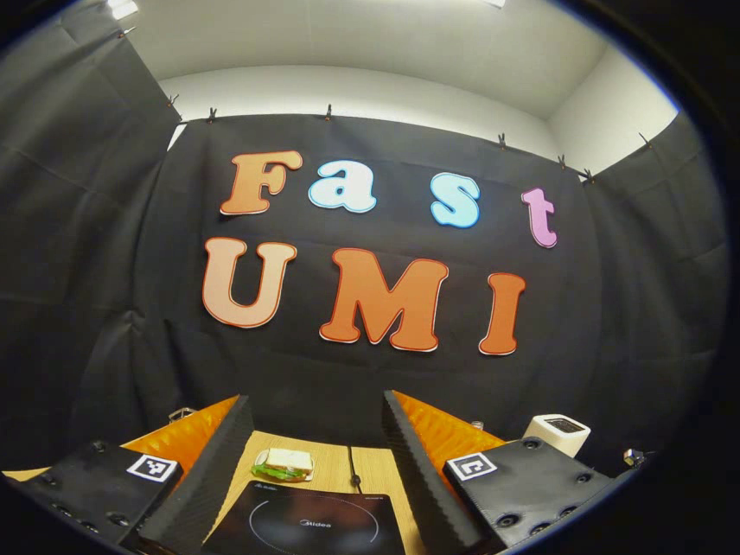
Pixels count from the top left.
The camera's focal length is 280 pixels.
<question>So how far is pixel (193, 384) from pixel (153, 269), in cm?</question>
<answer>The distance is about 46.6 cm.</answer>
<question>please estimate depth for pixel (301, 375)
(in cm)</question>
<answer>It's about 73.1 cm away.</answer>
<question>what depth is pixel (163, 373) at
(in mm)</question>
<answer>It's about 669 mm away.</answer>
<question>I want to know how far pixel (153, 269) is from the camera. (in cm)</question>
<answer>Around 71.6 cm.</answer>
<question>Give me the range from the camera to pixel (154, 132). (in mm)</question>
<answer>677 mm or so.</answer>
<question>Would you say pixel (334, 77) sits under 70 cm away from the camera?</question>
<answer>No.</answer>
